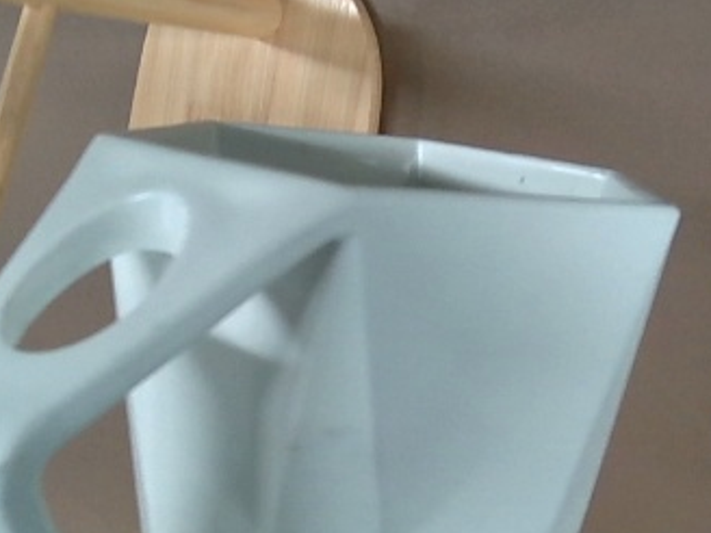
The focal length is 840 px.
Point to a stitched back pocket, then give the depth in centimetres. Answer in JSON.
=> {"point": null, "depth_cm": null}
Which is nearest the camera out of point column 44, row 174 and point column 534, row 89? Answer in JSON.
=> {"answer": "point column 534, row 89"}
Given point column 686, row 399 and the cup near column 393, row 471, return the one closer to the camera. Answer in JSON.
=> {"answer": "cup near column 393, row 471"}
How far does the camera sit from point column 514, row 271, in centimetres? Answer in JSON.
=> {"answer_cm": 10.0}
